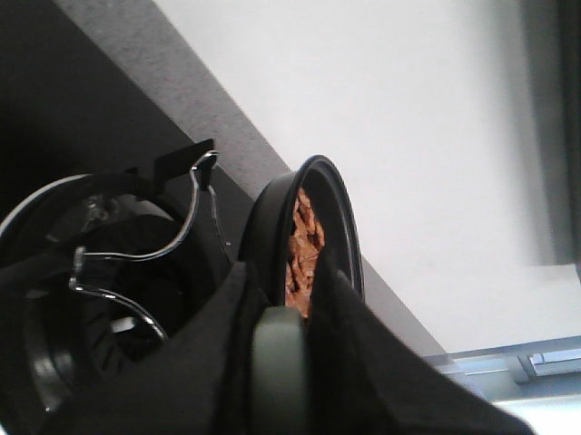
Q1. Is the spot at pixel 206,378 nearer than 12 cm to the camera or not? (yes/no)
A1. yes

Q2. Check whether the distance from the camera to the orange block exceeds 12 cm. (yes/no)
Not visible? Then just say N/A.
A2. N/A

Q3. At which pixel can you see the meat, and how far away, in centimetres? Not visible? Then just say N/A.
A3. 304,246, 24 cm

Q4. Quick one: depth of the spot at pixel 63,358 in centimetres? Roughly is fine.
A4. 22 cm

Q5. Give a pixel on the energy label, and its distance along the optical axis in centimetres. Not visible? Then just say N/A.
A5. N/A

